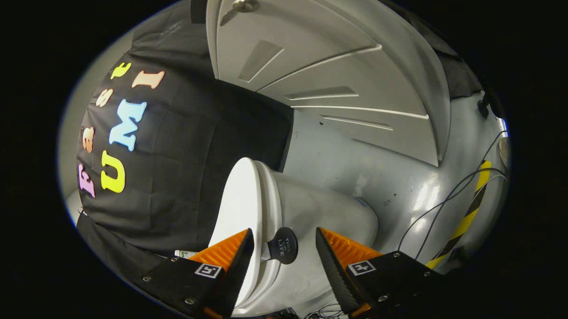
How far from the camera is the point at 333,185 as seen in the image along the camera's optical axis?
0.64 m

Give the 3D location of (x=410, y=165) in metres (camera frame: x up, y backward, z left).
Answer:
(-0.017, -0.372, -0.401)

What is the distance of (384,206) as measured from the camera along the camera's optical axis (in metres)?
0.42

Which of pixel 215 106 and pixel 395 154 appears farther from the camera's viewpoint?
pixel 215 106

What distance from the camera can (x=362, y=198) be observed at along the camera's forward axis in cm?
50.4

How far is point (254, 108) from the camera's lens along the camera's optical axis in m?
0.98

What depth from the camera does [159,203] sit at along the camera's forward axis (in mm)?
725

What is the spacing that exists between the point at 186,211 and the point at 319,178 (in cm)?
86.0

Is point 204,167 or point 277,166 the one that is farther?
point 277,166

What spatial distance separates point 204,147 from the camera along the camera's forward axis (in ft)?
2.82

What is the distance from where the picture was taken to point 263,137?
3.386 ft

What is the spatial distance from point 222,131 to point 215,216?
0.64 m

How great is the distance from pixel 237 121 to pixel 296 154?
1.457 ft

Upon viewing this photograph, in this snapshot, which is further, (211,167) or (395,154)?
(211,167)

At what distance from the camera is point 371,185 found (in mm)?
489

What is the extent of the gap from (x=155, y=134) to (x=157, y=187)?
14.93 inches

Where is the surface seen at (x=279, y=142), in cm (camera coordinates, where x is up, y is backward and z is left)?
(13.8, -109.0, 3.5)

